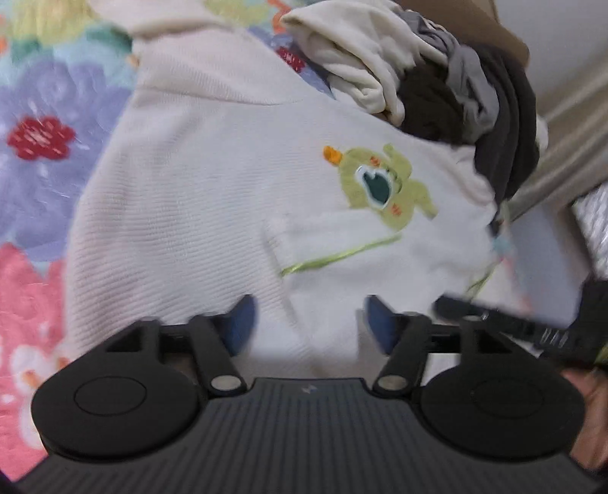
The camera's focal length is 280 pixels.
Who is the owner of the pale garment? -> The photo cannot show that.
Checking: how far is pixel (254,134) from my camera right now? -> 202mm
How much distance separates the camera from the cream knit garment at (198,198)? -> 150mm
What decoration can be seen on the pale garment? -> It bears a green cartoon-like figure with a touch of orange.
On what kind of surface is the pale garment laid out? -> It is laid on a colourful fabric surface with a floral print.
